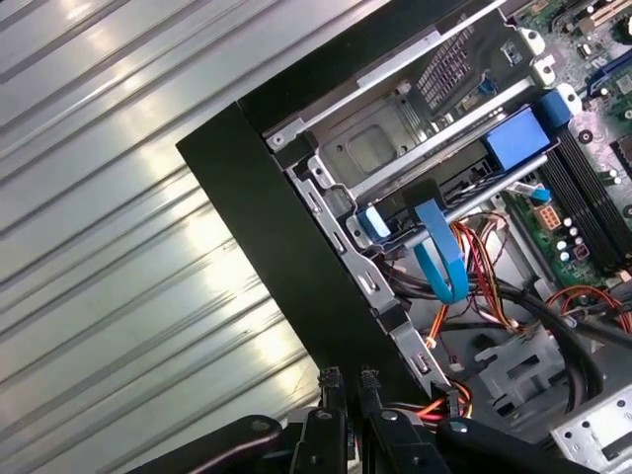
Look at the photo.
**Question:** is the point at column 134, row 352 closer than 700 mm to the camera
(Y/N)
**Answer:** Y

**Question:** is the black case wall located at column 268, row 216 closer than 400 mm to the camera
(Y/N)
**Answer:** Y

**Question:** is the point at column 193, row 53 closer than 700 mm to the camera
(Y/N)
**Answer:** Y

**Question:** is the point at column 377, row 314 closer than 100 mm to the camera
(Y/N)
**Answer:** N

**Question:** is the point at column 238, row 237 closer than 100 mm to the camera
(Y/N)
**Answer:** N

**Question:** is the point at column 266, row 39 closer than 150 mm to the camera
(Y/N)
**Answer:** N

